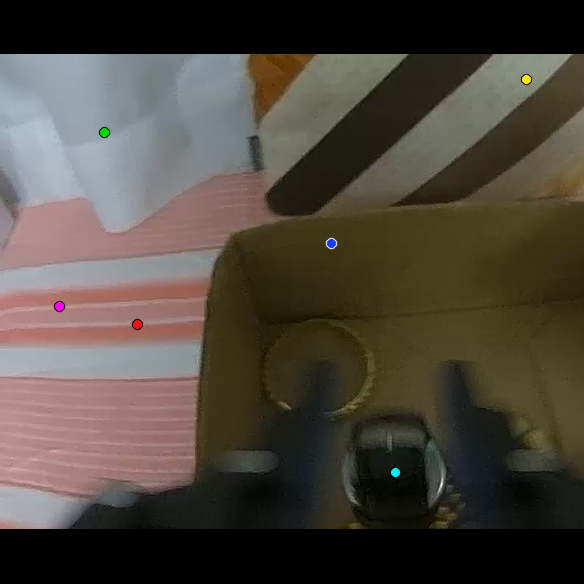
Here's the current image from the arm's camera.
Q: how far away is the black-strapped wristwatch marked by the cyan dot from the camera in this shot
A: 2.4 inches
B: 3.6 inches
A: B: 3.6 inches
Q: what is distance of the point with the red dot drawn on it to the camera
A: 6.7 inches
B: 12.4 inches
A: B: 12.4 inches
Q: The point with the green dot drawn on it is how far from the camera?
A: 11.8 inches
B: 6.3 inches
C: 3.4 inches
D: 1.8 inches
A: A: 11.8 inches
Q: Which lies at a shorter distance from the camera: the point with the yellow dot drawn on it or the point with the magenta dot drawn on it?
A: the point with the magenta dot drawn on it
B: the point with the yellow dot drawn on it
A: B: the point with the yellow dot drawn on it
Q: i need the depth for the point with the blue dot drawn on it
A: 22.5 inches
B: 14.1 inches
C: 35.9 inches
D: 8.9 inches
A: D: 8.9 inches
